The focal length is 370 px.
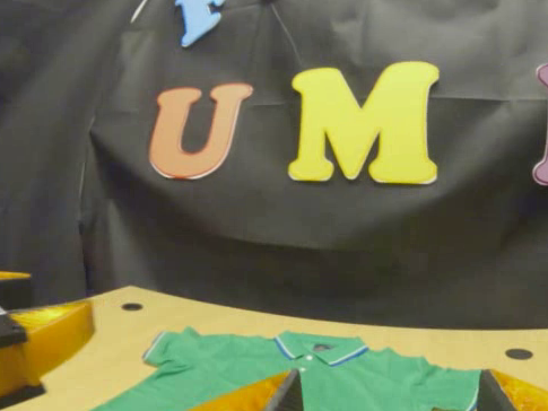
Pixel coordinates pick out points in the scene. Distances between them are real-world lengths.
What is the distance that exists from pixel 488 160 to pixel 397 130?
8.41 inches

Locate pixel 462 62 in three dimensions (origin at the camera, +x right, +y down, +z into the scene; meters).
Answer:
(0.392, -0.374, 0.665)

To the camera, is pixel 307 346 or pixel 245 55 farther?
pixel 245 55

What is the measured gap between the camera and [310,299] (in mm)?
852

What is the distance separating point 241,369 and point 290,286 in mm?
357

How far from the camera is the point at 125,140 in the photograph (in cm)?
106.3

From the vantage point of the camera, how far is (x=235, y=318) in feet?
2.595

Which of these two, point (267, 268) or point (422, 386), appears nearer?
point (422, 386)

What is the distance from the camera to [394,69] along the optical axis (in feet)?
2.435

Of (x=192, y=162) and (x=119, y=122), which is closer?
(x=192, y=162)

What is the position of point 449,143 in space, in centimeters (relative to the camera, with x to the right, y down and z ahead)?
(36.0, -15.2, 68.3)

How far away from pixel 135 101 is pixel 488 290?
46.83 inches

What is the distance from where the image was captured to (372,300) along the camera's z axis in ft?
2.589

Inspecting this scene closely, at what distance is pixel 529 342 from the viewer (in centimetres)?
53.6

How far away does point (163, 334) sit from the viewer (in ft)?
2.199

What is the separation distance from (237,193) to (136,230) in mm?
397

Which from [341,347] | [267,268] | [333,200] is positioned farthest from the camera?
[267,268]

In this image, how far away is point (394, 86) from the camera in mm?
742

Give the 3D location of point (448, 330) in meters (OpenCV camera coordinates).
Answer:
(0.356, 0.309, 0.663)

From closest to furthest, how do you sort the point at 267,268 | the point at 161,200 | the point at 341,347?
1. the point at 341,347
2. the point at 267,268
3. the point at 161,200

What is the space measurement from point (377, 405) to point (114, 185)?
1.025 metres

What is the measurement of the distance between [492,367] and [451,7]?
912 millimetres

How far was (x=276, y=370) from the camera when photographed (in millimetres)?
534
